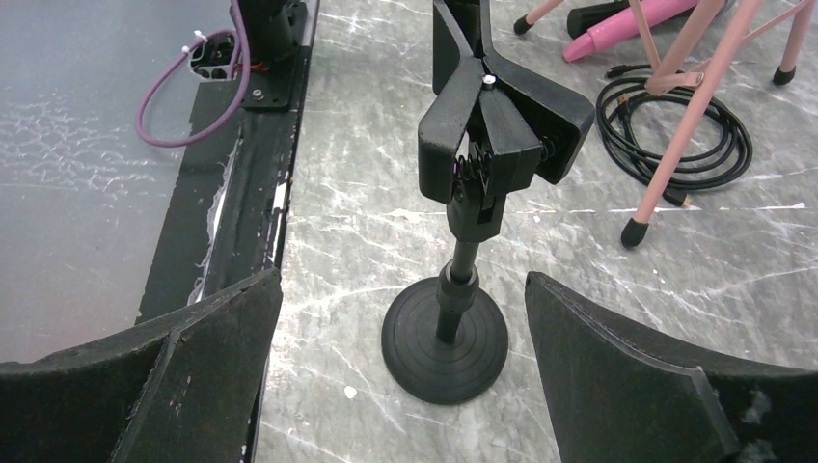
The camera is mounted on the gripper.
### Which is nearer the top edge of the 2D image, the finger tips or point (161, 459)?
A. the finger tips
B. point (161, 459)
A

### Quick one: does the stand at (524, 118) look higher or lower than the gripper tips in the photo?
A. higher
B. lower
A

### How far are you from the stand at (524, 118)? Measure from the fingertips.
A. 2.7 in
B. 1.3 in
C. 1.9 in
A

